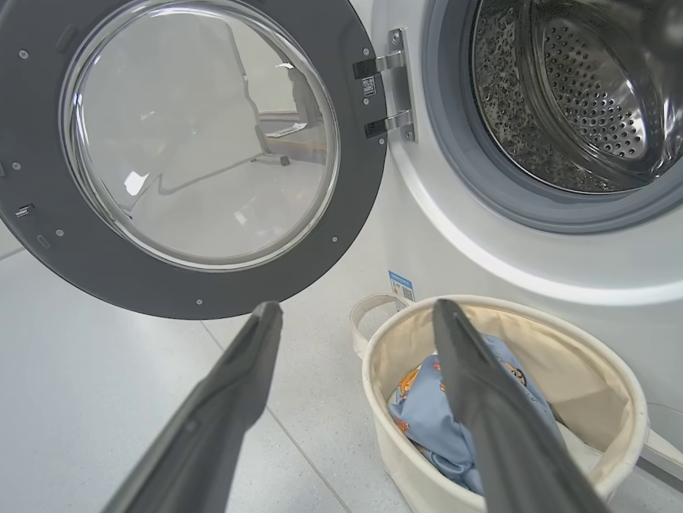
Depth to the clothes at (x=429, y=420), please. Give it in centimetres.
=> about 37.3 centimetres
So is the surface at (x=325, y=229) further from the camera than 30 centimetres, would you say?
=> yes
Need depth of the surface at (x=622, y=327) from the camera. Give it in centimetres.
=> about 40.0 centimetres
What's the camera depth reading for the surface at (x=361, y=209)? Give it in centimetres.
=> about 56.4 centimetres
